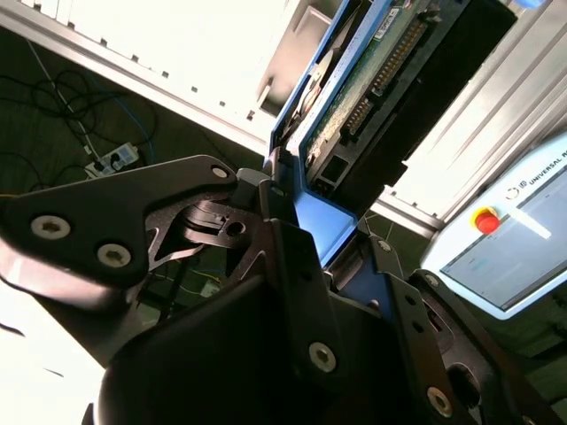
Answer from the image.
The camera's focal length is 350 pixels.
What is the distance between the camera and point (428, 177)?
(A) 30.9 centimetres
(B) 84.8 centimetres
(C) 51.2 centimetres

(C)

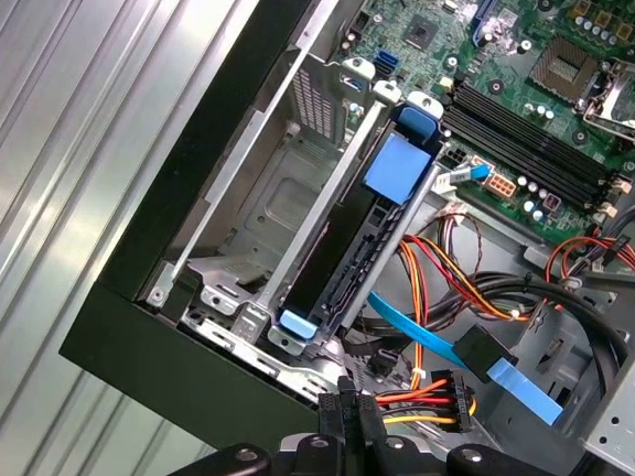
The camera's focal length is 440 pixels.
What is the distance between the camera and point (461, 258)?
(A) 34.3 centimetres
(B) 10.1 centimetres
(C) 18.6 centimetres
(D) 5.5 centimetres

(A)

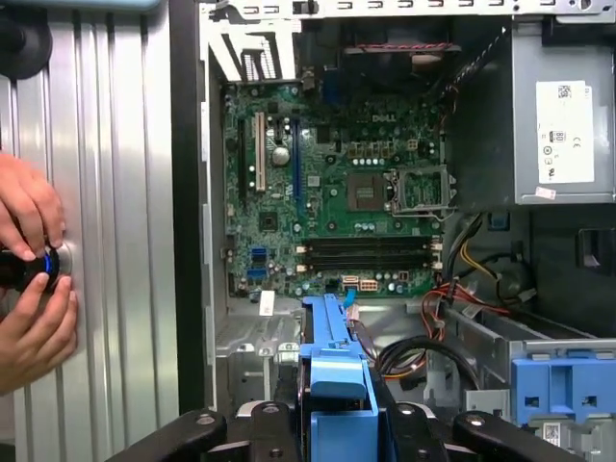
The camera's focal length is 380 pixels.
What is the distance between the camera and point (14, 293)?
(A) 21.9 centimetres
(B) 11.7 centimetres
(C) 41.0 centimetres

(C)

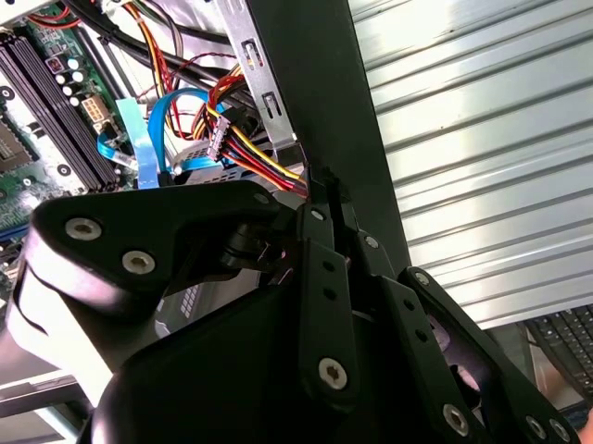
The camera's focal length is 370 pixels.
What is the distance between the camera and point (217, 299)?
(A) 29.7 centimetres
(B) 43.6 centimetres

(A)

